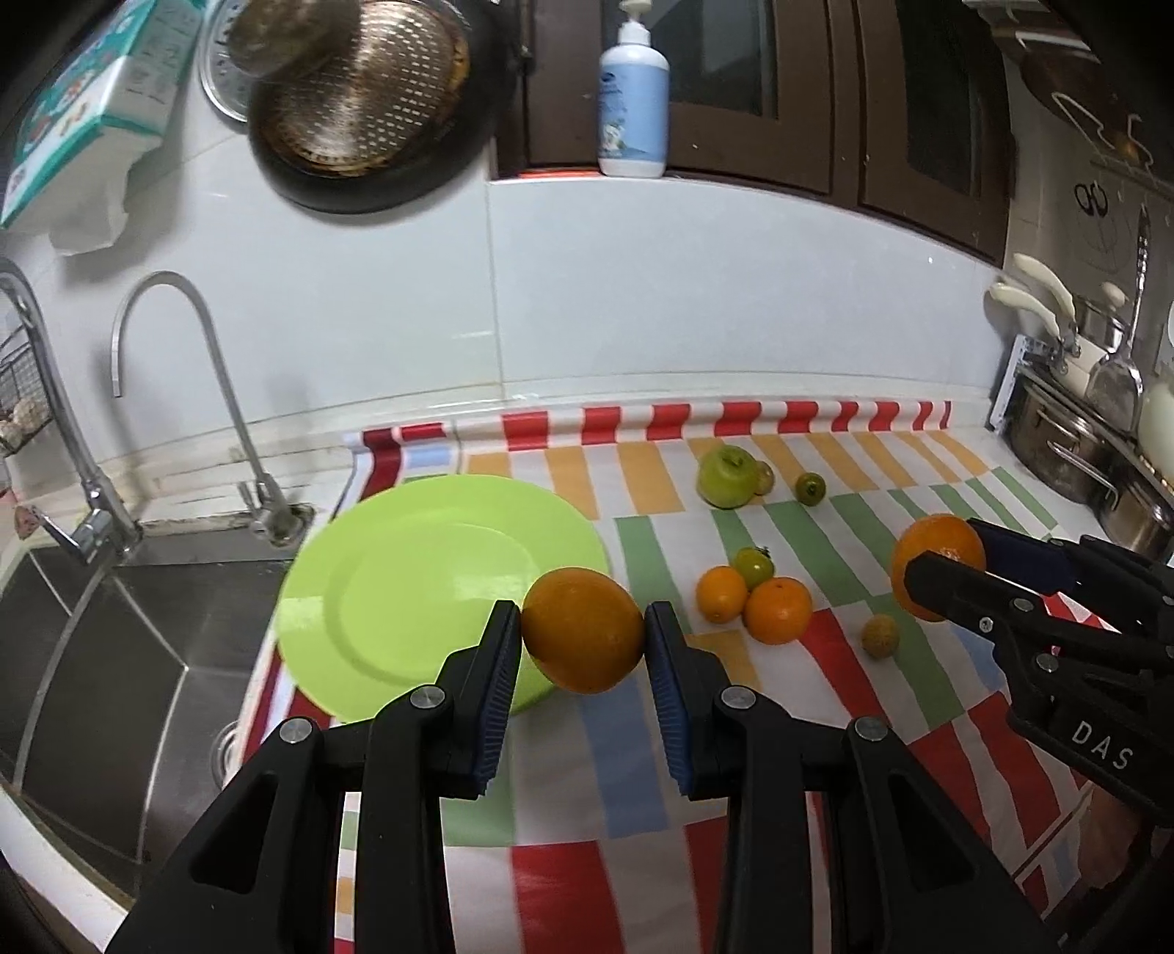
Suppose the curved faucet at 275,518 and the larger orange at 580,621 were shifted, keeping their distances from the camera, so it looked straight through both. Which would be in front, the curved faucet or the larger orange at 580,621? the larger orange
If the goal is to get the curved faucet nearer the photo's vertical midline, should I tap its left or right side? left
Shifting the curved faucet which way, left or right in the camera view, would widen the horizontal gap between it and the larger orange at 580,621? left
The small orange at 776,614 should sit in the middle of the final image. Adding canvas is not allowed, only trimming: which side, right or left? left
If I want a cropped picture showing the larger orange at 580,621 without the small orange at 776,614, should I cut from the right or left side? right
